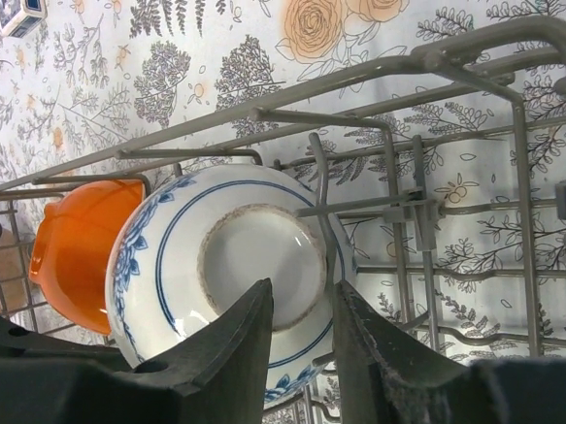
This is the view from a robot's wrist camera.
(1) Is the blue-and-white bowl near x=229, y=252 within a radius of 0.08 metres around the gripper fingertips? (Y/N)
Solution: Y
